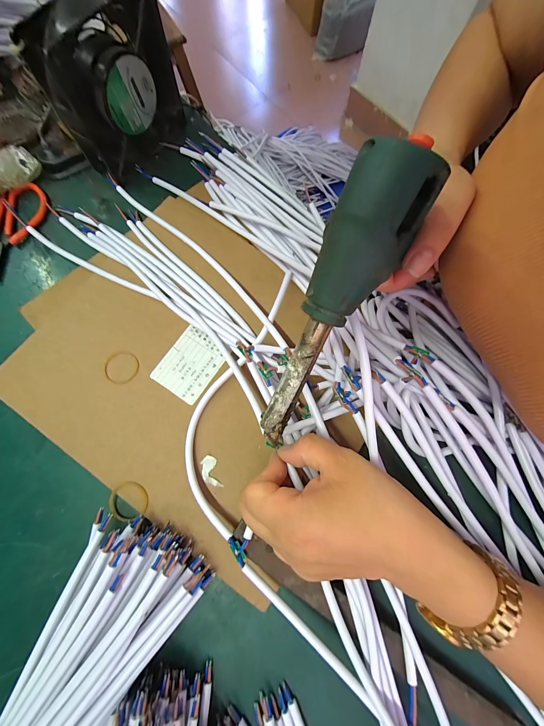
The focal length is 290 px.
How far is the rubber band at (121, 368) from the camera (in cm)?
26.6
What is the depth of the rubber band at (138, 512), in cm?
23.6
